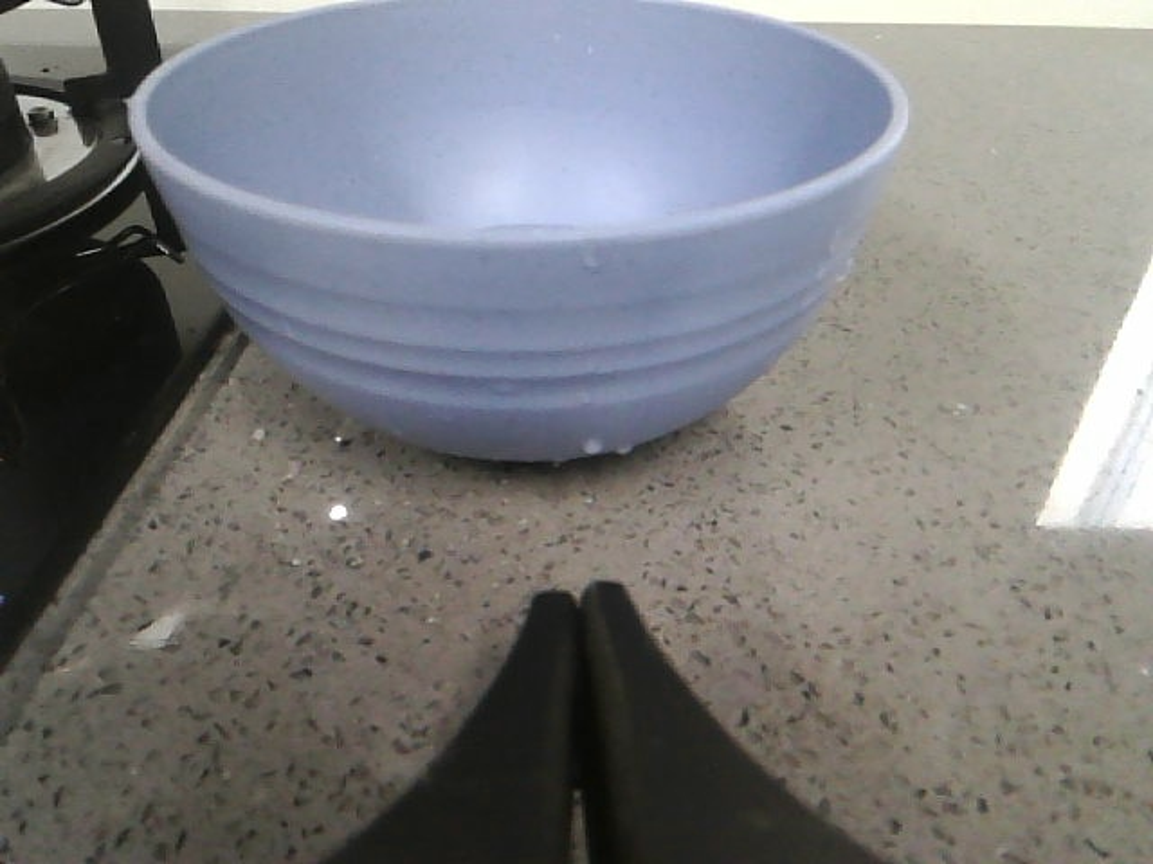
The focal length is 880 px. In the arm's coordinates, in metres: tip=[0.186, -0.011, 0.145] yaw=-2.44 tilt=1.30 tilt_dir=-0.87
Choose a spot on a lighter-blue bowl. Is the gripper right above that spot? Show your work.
Lighter-blue bowl: at (490, 279)
Going straight down, the gripper lands at: (589, 792)
Offset right in the image ≈ -0.012 m
Offset up in the image ≈ 0.035 m
Image right, in the arm's axes = (cos(yaw), sin(yaw)) = (cos(-2.44), sin(-2.44)) = (-0.764, -0.645)
Image up, in the arm's axes = (-sin(yaw), cos(yaw)) = (0.645, -0.764)
Move = offset right × image right + offset up × image up = -0.012 × (-0.764, -0.645) + 0.035 × (0.645, -0.764) = (0.032, -0.019) m
New position = tip + move = (0.186, -0.011) + (0.032, -0.019) = (0.218, -0.030) m
Length of the move = √(0.032² + (-0.019)²) = 0.037 m
Lined up (within 0.02 m)? 0.037 ≥ 0.02, so no
